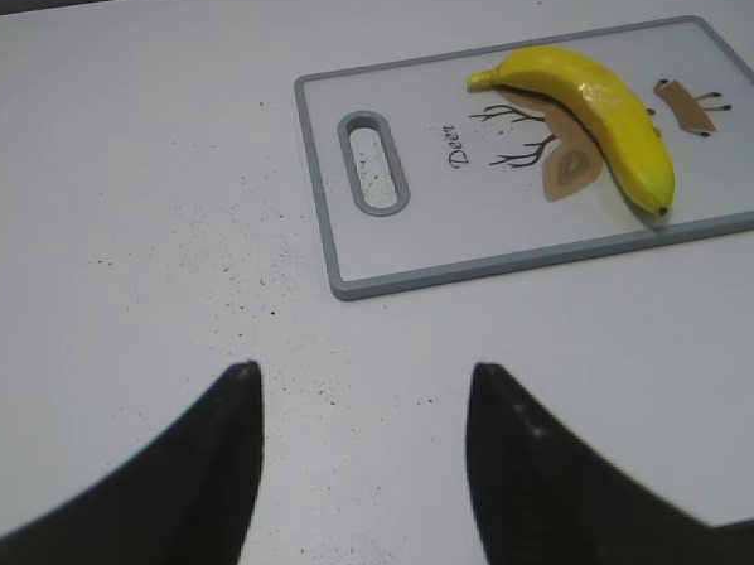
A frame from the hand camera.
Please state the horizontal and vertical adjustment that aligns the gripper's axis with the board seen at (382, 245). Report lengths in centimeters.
1.5cm right and 7.4cm down
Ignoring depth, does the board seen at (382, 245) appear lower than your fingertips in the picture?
no
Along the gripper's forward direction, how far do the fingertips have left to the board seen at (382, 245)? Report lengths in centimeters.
approximately 29.2cm
